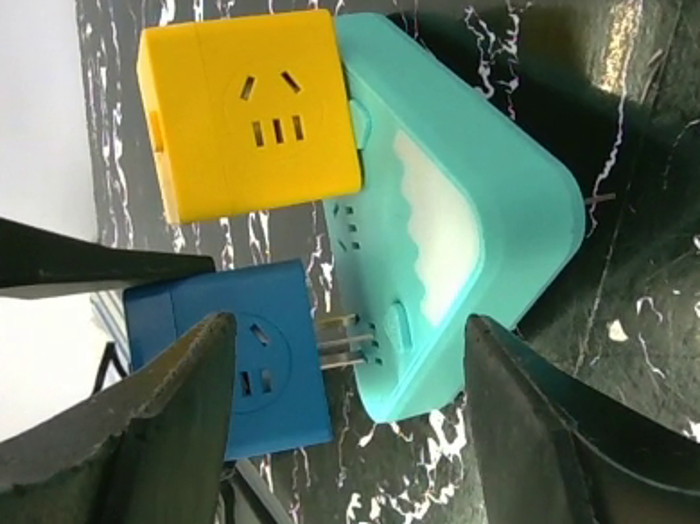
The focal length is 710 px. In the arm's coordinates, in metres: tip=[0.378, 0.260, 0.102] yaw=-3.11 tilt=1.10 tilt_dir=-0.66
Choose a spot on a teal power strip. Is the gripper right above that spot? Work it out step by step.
Teal power strip: at (463, 223)
Going straight down, the gripper lands at: (514, 283)
Gap right in the picture ≈ -0.009 m
Gap up in the picture ≈ 0.014 m
Picture right, in the arm's axes = (cos(yaw), sin(yaw)) = (cos(-3.11), sin(-3.11)) = (-1.000, -0.032)
Picture up, in the arm's axes = (-sin(yaw), cos(yaw)) = (0.032, -1.000)
Move = gap right · picture right + gap up · picture up = -0.009 · (-1.000, -0.032) + 0.014 · (0.032, -1.000) = (0.009, -0.014) m
New position = tip + move = (0.378, 0.260) + (0.009, -0.014) = (0.387, 0.246) m
Length of the move = √(0.009² + (-0.014)²) = 0.017 m
Lined up (within 0.02 m)? 0.017 < 0.02, so yes
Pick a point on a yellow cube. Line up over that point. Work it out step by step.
Yellow cube: at (245, 94)
Going straight down, the gripper lands at: (514, 283)
Gap right in the picture ≈ -0.081 m
Gap up in the picture ≈ 0.043 m
Picture right, in the arm's axes = (cos(yaw), sin(yaw)) = (cos(-3.11), sin(-3.11)) = (-1.000, -0.032)
Picture up, in the arm's axes = (-sin(yaw), cos(yaw)) = (0.032, -1.000)
Move = gap right · picture right + gap up · picture up = -0.081 · (-1.000, -0.032) + 0.043 · (0.032, -1.000) = (0.082, -0.040) m
New position = tip + move = (0.378, 0.260) + (0.082, -0.040) = (0.460, 0.220) m
Length of the move = √(0.082² + (-0.040)²) = 0.091 m
Lined up before the move (within 0.02 m)? 0.091 ≥ 0.02, so no
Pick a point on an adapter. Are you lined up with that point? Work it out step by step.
Adapter: at (280, 411)
Going straight down, the gripper lands at: (514, 283)
Gap right in the picture ≈ -0.061 m
Gap up in the picture ≈ -0.053 m
Picture right, in the arm's axes = (cos(yaw), sin(yaw)) = (cos(-3.11), sin(-3.11)) = (-1.000, -0.032)
Picture up, in the arm's axes = (-sin(yaw), cos(yaw)) = (0.032, -1.000)
Move = gap right · picture right + gap up · picture up = -0.061 · (-1.000, -0.032) + (-0.053) · (0.032, -1.000) = (0.059, 0.055) m
New position = tip + move = (0.378, 0.260) + (0.059, 0.055) = (0.437, 0.315) m
Length of the move = √(0.059² + 0.055²) = 0.081 m
Lined up (within 0.02 m)? 0.081 ≥ 0.02, so no
